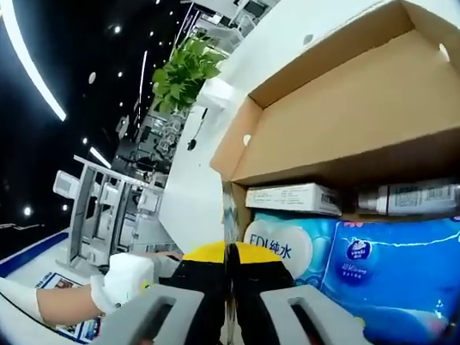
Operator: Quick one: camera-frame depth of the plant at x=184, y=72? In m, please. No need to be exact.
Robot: about 0.63 metres
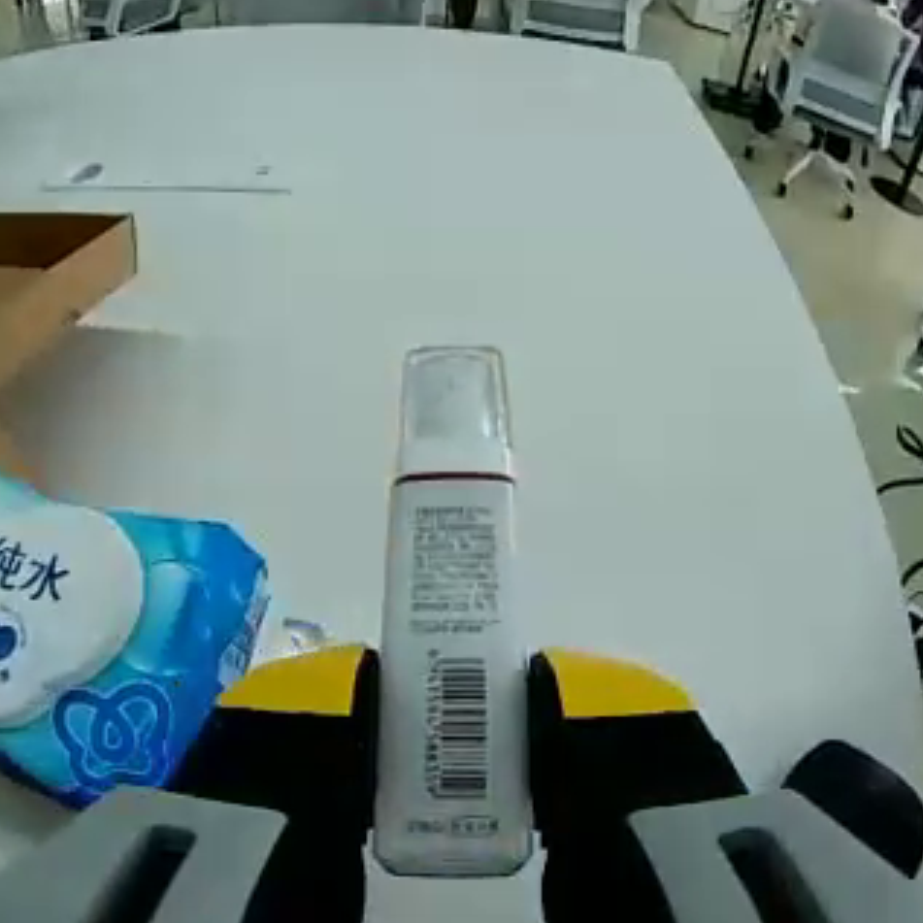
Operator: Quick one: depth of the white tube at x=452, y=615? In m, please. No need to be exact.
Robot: about 0.10 metres
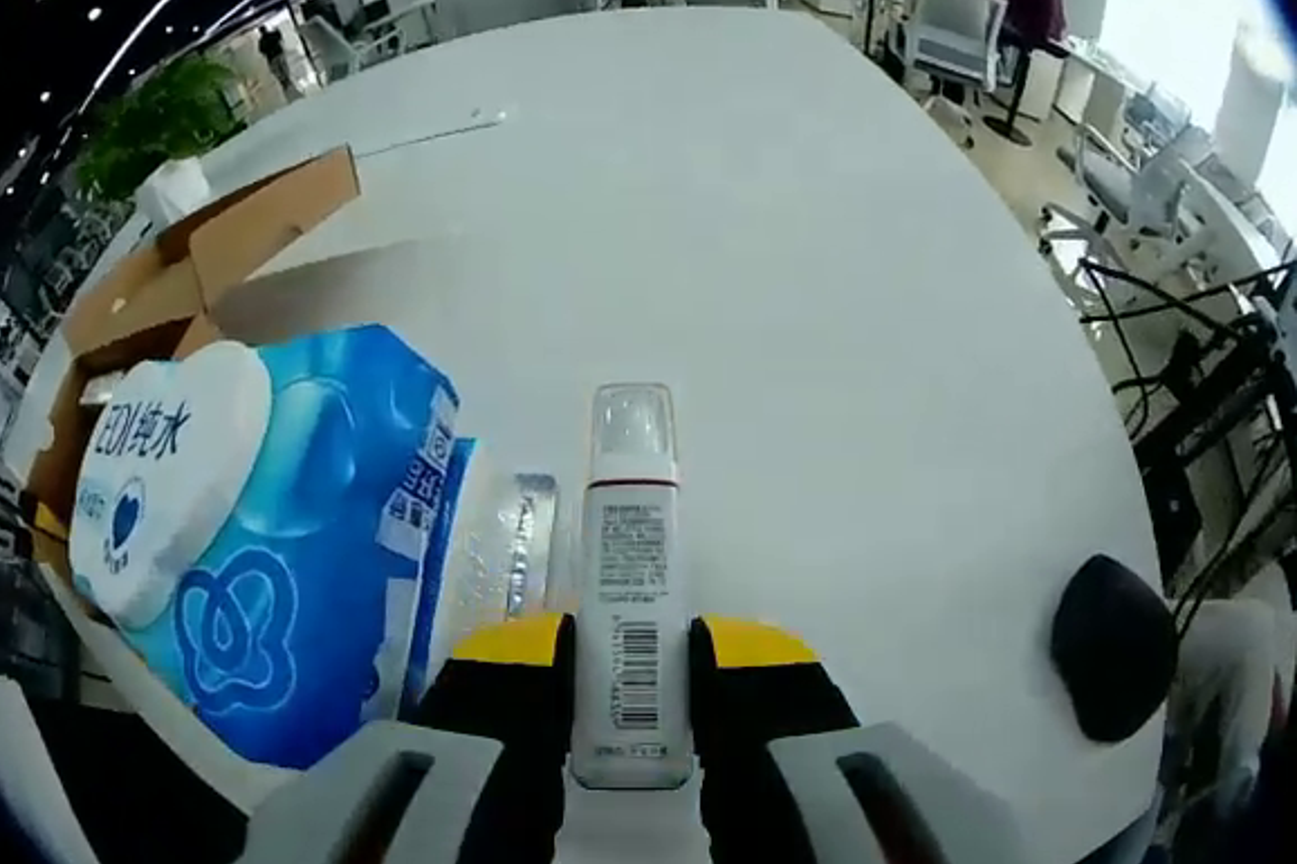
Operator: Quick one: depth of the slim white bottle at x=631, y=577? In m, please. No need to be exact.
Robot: about 0.10 metres
